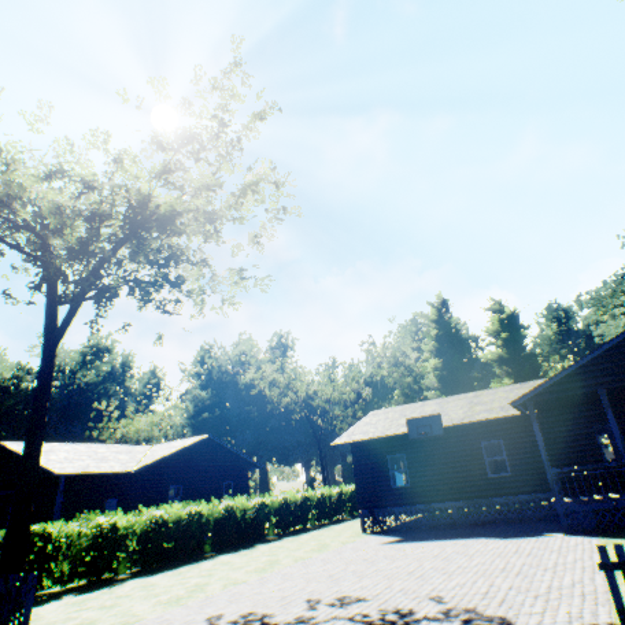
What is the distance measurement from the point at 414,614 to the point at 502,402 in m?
16.2

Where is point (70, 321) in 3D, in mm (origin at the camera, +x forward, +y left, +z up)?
(18162, 9529, -281)

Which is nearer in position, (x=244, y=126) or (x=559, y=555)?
(x=559, y=555)

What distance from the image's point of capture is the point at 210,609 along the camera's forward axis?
1142 cm

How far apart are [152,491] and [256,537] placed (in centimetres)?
704

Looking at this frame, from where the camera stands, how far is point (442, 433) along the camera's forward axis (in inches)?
839

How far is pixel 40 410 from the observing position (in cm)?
1659

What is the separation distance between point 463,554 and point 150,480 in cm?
2045

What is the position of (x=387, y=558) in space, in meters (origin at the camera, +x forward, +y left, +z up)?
(15.18, -2.58, -8.18)

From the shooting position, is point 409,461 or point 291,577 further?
point 409,461

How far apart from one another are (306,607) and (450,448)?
14.0 meters

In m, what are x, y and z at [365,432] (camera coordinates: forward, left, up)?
(24.80, -3.05, -6.59)

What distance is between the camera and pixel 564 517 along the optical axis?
49.6 ft

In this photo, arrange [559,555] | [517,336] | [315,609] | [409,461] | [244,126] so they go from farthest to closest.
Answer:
[517,336] > [409,461] > [244,126] > [559,555] > [315,609]

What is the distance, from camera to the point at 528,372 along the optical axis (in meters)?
55.4

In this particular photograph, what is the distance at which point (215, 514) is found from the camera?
24764 millimetres

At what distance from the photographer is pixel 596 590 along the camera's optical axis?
858 centimetres

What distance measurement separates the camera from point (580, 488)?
19102mm

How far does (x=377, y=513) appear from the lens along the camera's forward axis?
23.5 meters

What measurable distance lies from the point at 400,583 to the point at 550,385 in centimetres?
930

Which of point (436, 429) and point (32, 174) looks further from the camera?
point (436, 429)

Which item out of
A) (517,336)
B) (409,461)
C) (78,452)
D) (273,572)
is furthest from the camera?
(517,336)

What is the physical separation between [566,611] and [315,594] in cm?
602
